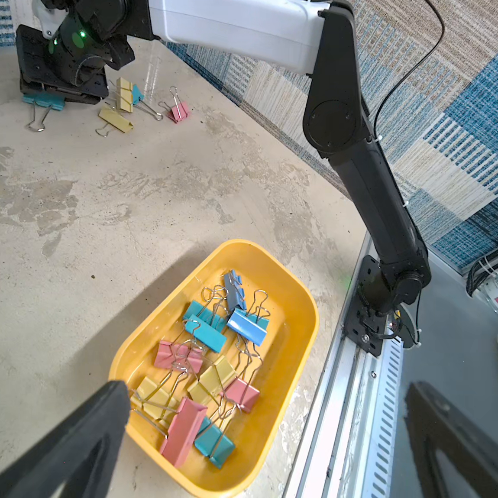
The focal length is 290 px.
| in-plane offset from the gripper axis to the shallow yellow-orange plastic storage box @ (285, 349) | 2.0 centimetres to the right; 22.2 centimetres down. |
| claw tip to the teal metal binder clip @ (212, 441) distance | 25.3 centimetres. |
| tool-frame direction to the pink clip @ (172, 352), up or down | Down. |
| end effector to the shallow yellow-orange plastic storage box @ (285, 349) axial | 21.9 centimetres. |
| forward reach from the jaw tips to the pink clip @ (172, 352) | 16.9 centimetres. |
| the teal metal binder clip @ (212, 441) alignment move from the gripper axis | 5.7 centimetres to the left; 22.1 centimetres down. |
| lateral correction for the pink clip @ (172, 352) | Left. |
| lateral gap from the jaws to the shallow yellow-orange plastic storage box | 2.0 centimetres to the right. |
